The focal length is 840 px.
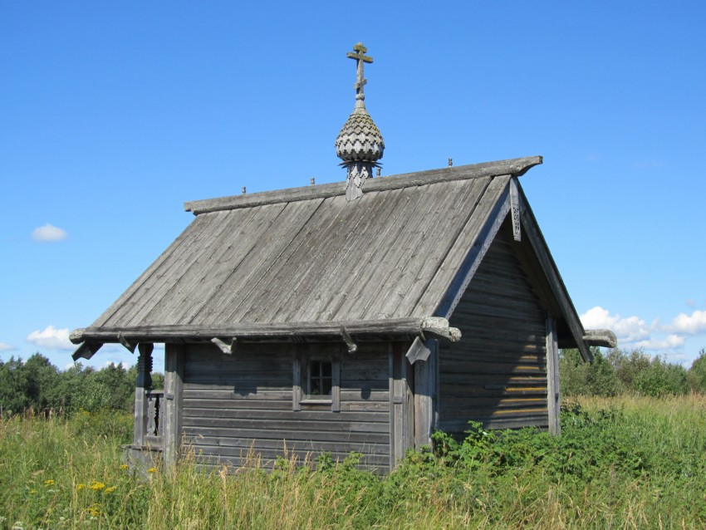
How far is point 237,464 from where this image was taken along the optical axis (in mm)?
13773

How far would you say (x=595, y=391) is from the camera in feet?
108

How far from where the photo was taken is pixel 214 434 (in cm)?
1405

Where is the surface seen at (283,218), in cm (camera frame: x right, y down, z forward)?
(-134, -89, 1636)

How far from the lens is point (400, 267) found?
42.4 feet

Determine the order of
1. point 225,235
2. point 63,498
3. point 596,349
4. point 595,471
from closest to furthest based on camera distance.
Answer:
point 63,498 < point 595,471 < point 225,235 < point 596,349

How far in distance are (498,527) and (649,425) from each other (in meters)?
10.8

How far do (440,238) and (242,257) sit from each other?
4.21 m

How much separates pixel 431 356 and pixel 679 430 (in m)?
7.93

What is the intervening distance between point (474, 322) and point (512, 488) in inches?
186

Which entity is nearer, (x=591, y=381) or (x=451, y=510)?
(x=451, y=510)

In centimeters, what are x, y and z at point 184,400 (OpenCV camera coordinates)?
(-288, 233, 1446)

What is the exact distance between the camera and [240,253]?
15.8 m

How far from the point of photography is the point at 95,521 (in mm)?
8016

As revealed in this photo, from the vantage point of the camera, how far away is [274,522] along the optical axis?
7.77 metres

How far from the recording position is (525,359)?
15.1 m

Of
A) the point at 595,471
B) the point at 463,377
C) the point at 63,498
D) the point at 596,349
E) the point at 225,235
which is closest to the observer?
the point at 63,498

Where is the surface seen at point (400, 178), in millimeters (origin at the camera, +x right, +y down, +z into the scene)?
(868, -1577, 15336)

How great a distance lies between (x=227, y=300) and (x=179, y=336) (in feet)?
3.32

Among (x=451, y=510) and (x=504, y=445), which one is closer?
(x=451, y=510)

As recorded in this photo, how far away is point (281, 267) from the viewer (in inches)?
575

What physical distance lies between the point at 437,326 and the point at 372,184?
208 inches

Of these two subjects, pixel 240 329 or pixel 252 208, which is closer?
pixel 240 329
